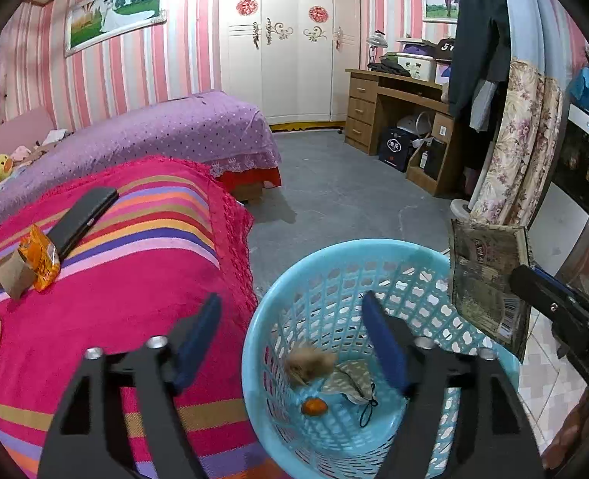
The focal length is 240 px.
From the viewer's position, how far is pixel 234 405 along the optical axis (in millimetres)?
128

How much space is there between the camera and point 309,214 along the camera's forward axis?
3.807 feet

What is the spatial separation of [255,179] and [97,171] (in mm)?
739

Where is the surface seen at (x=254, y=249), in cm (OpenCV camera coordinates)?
(-16.2, 4.2, 95.7)

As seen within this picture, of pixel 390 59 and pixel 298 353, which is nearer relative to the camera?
pixel 298 353

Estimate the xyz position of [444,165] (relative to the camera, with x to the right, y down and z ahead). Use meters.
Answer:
(0.957, -0.462, 1.235)

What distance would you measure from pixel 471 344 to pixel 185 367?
27.2 centimetres

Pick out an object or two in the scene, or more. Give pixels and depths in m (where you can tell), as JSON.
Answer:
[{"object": "striped bed", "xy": [117, 282], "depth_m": 0.177}, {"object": "blue mesh basket", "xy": [367, 256]}]

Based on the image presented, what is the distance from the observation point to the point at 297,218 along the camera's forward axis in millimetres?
1132

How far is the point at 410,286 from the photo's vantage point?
257 mm

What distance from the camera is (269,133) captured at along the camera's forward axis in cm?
93.7

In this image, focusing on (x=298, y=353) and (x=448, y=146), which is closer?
(x=298, y=353)

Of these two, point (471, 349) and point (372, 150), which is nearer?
point (471, 349)

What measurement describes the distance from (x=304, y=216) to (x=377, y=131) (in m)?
1.179

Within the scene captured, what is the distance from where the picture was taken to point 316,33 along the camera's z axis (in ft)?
5.755

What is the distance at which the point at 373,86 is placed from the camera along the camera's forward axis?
152.5 centimetres

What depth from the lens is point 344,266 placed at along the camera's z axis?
0.245m

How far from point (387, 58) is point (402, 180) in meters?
1.153
